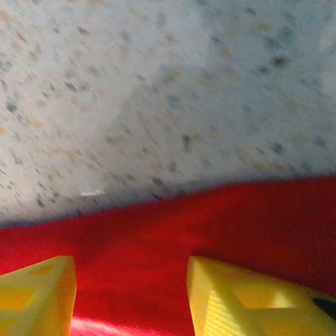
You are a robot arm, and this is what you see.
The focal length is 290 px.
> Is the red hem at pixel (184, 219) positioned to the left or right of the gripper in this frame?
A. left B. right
B
